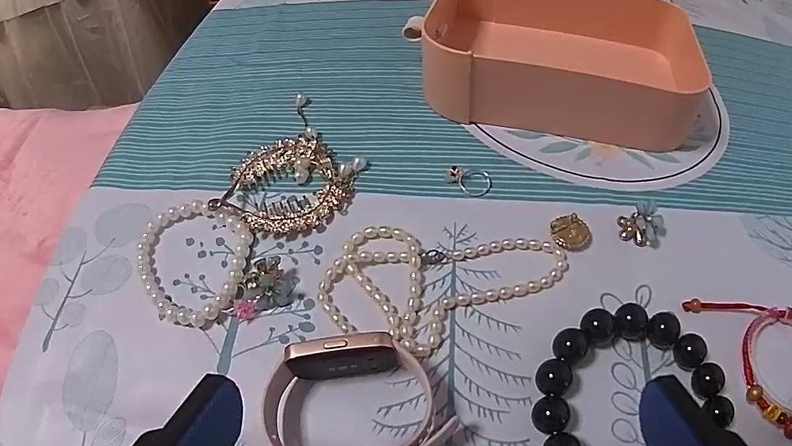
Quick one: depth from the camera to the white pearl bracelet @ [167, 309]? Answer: ~20.9 centimetres.
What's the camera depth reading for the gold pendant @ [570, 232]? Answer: ~23.3 centimetres.
